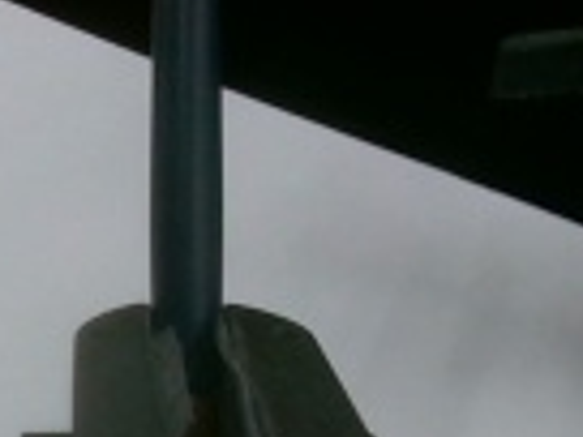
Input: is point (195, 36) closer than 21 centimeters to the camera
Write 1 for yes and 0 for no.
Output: 1
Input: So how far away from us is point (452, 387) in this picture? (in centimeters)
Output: Approximately 40.4 centimeters.
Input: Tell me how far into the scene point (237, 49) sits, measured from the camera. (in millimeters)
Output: Approximately 1219 millimeters.
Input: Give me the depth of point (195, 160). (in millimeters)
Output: Approximately 109 millimeters.
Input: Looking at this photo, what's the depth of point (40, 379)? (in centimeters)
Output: Approximately 33.1 centimeters.
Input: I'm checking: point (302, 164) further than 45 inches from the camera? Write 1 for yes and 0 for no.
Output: 0
